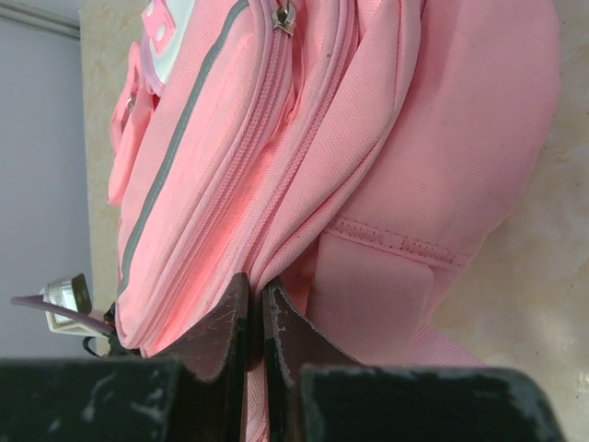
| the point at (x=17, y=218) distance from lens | 70.9 cm. |
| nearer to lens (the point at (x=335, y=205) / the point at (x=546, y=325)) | The point at (x=335, y=205). |
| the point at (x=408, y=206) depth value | 13.6 cm. |
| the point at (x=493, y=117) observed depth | 14.3 cm. |
